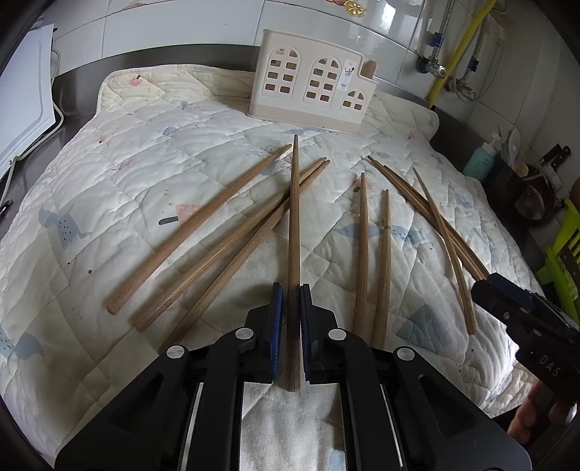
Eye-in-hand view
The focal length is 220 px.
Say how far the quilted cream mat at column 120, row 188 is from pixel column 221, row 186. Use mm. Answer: 94
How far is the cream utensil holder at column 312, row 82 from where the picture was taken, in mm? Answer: 270
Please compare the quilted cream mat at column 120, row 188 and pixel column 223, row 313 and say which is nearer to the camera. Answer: pixel column 223, row 313
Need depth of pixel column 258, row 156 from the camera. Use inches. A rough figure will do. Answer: 9
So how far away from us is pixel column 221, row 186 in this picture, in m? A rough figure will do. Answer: 0.18
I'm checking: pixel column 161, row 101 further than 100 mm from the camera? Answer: yes
